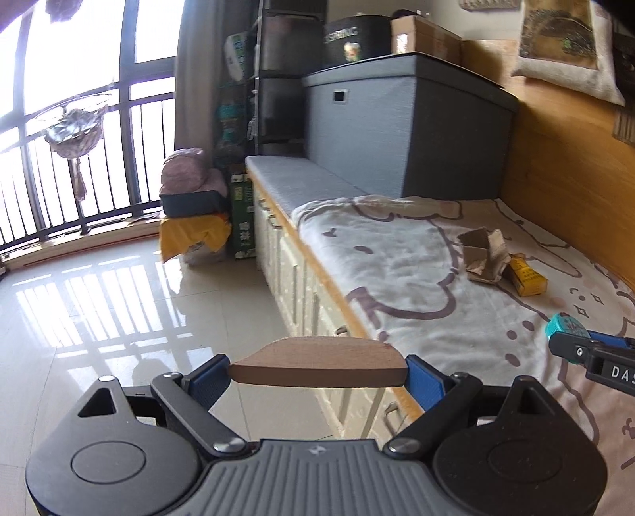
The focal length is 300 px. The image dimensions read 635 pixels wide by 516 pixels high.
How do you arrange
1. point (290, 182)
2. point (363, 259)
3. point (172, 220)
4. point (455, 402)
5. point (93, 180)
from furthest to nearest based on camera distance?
1. point (93, 180)
2. point (172, 220)
3. point (290, 182)
4. point (363, 259)
5. point (455, 402)

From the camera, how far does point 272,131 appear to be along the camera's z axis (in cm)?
111.2

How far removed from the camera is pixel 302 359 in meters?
0.13

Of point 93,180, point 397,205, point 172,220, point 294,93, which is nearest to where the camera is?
point 397,205

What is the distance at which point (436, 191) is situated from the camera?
24.48 inches

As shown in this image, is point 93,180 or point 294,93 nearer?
point 294,93

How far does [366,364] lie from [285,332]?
94.9 cm

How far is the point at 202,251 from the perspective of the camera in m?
1.35

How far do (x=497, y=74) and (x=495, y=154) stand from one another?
0.913ft

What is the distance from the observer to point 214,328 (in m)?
1.07

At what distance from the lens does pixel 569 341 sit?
0.515 ft

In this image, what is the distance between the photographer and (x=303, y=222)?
20.28 inches

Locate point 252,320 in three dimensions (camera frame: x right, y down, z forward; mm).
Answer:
(-250, 117, 1117)

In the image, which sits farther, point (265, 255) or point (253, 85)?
point (253, 85)

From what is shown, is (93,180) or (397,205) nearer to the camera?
(397,205)

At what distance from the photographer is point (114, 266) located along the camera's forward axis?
4.596 ft

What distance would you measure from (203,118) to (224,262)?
2.780 ft

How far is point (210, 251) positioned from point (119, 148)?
1.02 metres

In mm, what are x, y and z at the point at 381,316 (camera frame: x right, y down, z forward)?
(70, 30, 315)

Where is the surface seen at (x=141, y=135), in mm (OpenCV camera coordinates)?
(-1092, -957, 1426)

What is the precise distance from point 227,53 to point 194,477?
5.897ft

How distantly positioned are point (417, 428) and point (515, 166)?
2.774 ft

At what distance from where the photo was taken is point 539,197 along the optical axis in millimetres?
582
